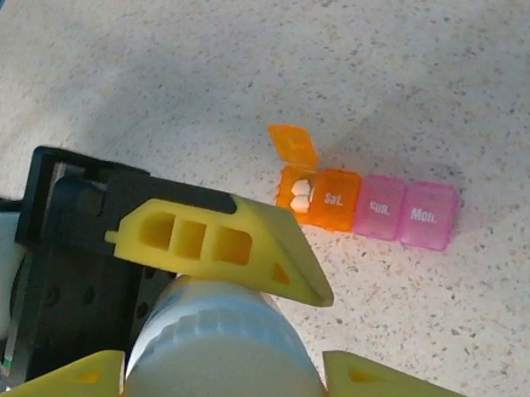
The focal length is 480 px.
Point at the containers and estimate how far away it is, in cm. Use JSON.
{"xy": [369, 201], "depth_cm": 30.0}
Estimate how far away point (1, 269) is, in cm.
15.4
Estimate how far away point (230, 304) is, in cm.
9.6
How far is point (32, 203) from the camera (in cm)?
15.7
